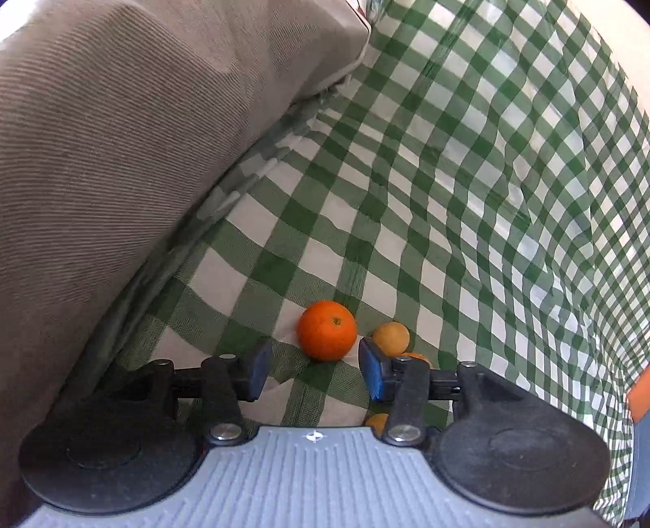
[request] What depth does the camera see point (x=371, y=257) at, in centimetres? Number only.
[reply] 25.8
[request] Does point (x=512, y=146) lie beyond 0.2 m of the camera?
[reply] Yes.
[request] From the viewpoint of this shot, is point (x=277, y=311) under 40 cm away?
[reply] Yes.
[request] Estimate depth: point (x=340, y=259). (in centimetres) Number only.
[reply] 24.0
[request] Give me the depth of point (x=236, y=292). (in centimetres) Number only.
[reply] 18.5
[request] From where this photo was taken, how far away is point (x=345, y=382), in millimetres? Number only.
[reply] 192
